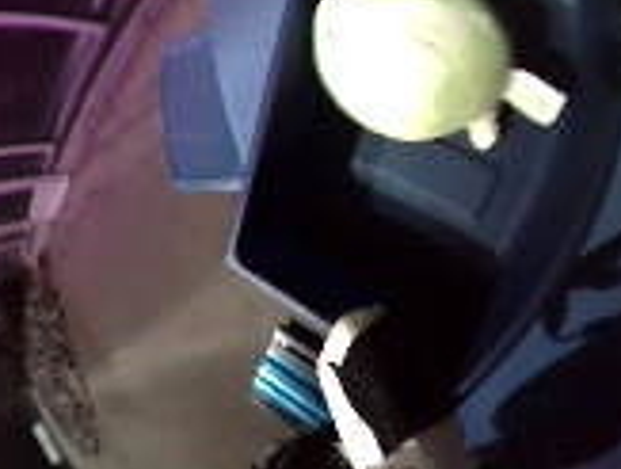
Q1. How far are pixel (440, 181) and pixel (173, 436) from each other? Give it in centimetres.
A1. 284.3 centimetres

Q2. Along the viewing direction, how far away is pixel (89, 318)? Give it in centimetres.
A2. 233.1 centimetres

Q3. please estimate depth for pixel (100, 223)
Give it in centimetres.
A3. 188.6 centimetres

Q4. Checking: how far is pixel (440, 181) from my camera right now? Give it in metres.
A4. 0.268 metres

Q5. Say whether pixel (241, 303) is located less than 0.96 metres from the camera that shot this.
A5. No

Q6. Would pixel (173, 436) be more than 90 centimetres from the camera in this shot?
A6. Yes

